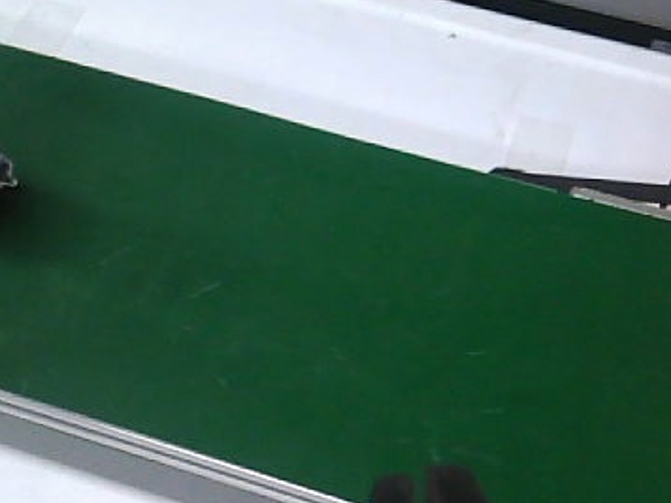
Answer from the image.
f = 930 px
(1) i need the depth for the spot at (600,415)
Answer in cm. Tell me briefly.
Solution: The spot at (600,415) appears at a camera distance of 31.6 cm.
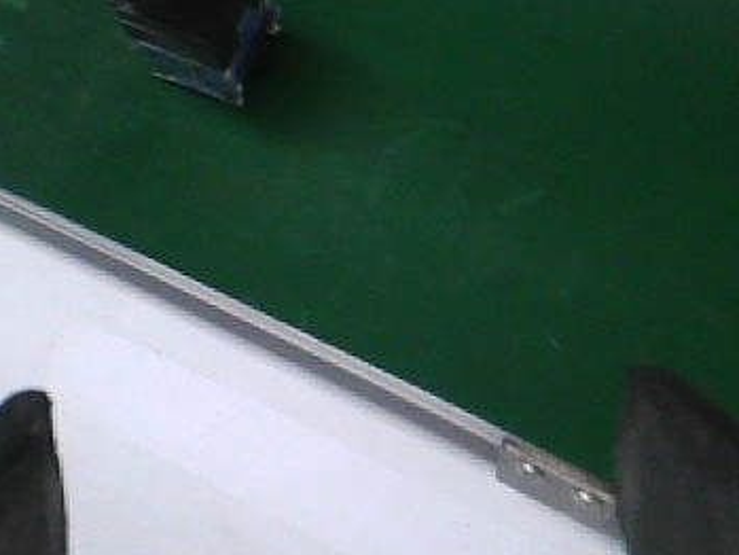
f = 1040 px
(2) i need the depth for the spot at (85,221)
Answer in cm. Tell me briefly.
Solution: The spot at (85,221) appears at a camera distance of 30.4 cm.
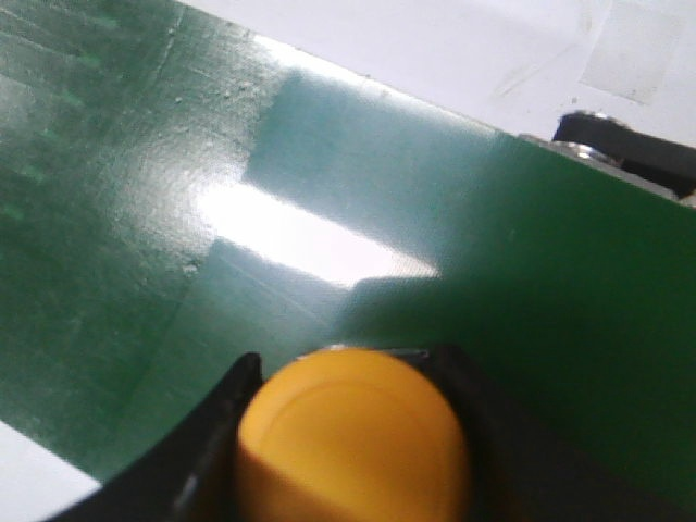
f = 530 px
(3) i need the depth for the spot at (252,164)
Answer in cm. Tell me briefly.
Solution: The spot at (252,164) appears at a camera distance of 17.1 cm.
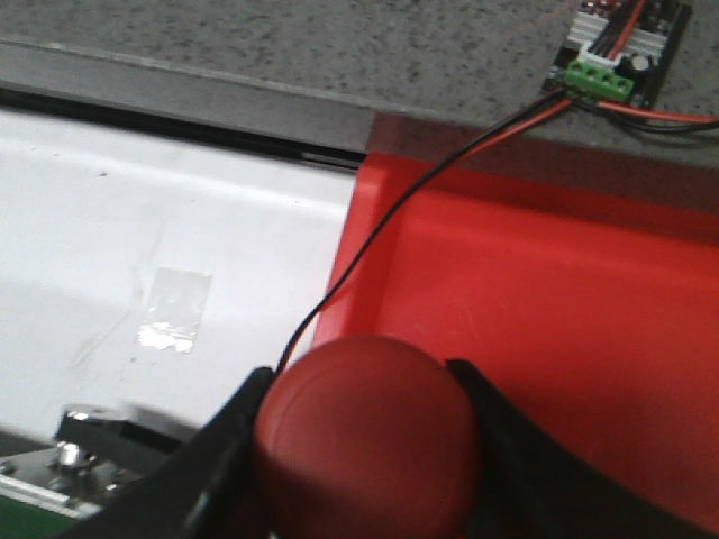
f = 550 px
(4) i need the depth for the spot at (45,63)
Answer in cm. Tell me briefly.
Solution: The spot at (45,63) appears at a camera distance of 23.3 cm.
